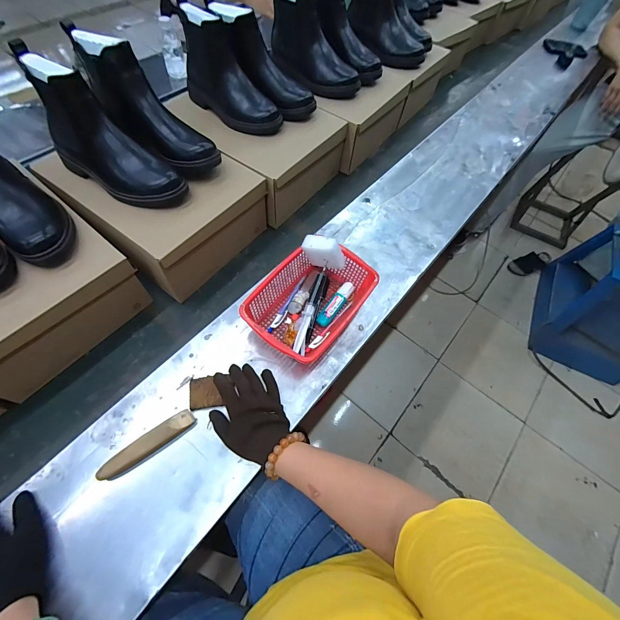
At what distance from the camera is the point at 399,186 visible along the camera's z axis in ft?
2.513

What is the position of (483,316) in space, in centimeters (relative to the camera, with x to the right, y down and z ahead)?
(83.2, 3.3, 149.8)

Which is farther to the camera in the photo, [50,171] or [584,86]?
[584,86]

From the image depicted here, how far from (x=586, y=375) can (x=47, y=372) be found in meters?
1.870

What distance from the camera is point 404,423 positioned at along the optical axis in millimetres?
1254

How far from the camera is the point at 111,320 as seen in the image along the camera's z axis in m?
0.554

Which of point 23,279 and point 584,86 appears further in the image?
point 584,86

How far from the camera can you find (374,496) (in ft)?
1.088

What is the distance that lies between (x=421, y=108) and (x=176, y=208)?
2.815 ft

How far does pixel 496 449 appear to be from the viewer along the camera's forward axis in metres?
1.224

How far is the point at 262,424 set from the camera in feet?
1.475

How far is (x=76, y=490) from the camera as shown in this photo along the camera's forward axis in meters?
0.424

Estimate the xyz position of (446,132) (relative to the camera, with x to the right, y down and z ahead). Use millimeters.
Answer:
(381, -497, 876)

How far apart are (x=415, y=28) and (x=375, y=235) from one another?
0.627 meters

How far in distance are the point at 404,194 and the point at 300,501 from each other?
2.245 feet

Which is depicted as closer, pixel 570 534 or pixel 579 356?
pixel 570 534

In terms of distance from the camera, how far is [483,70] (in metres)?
1.128

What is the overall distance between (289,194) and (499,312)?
136.6cm

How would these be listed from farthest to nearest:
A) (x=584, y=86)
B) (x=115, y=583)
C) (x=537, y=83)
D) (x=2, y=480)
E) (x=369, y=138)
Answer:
(x=584, y=86) > (x=537, y=83) > (x=369, y=138) > (x=2, y=480) > (x=115, y=583)

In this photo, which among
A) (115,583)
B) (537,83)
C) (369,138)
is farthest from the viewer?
(537,83)

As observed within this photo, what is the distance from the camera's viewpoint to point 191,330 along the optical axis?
579 mm

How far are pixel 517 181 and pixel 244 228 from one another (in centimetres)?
147.6

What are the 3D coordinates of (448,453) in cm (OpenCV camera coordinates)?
(53.4, 55.7, 121.1)
